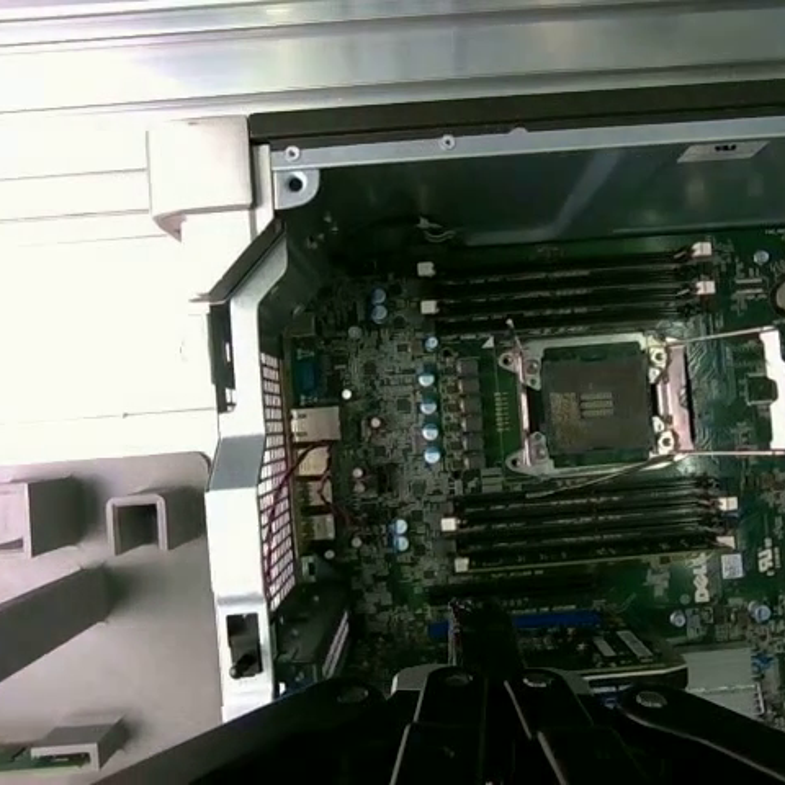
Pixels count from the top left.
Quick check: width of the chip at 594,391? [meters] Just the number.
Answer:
0.058
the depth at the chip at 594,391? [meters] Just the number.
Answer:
0.351
